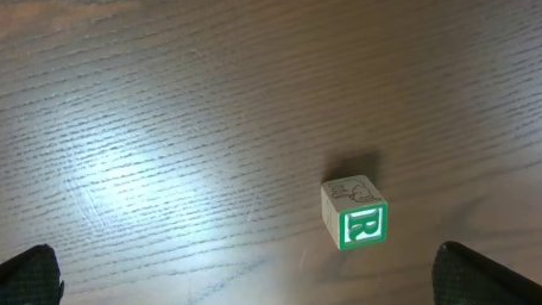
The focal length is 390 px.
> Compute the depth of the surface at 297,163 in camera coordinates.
24 cm
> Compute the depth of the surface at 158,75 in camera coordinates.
20 cm
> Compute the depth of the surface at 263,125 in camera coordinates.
22 cm
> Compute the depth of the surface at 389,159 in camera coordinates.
25 cm
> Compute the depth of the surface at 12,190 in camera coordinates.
21 cm
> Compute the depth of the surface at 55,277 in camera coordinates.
9 cm
